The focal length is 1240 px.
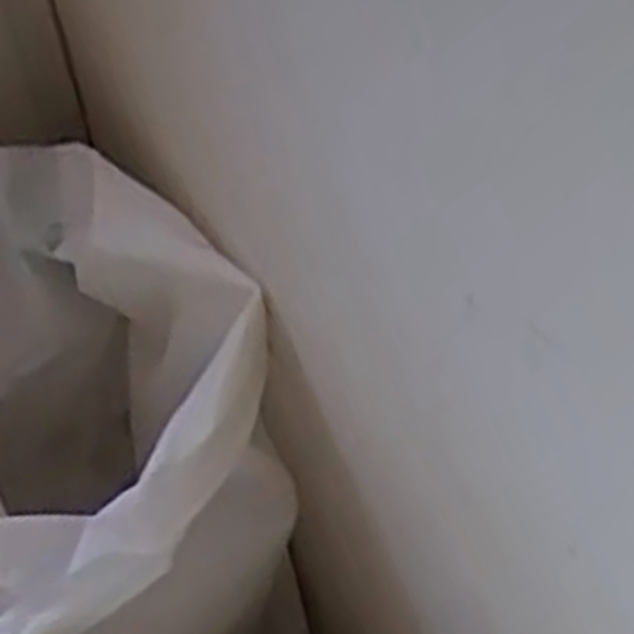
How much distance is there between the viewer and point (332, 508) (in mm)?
926

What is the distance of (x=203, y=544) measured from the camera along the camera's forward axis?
2.709 ft

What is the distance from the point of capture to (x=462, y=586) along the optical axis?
35.91 inches

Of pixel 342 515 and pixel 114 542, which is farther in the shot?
pixel 342 515

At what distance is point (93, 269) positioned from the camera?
0.858 metres

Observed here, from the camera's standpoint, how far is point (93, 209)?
2.662 feet

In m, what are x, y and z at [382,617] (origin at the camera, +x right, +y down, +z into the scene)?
(0.050, 0.233, 0.949)

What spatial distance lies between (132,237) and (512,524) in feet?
1.126

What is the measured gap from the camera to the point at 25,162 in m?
0.853

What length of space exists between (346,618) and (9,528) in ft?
1.203

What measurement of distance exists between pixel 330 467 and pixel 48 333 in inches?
8.73

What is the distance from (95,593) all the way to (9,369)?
0.275m

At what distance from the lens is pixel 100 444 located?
3.234 ft

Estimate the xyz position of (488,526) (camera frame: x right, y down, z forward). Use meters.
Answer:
(0.127, 0.154, 0.904)

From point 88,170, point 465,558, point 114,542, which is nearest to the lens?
point 114,542

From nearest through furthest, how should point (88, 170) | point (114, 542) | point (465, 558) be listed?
point (114, 542)
point (88, 170)
point (465, 558)

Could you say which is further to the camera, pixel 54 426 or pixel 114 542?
pixel 54 426

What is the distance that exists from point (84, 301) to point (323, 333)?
17.3cm

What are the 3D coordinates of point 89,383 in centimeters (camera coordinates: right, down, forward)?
(-16.9, 5.0, 93.0)

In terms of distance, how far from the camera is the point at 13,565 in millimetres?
663

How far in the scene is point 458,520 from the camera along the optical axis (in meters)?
0.912

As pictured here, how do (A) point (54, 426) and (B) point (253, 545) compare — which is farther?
(A) point (54, 426)

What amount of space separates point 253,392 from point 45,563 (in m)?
0.167
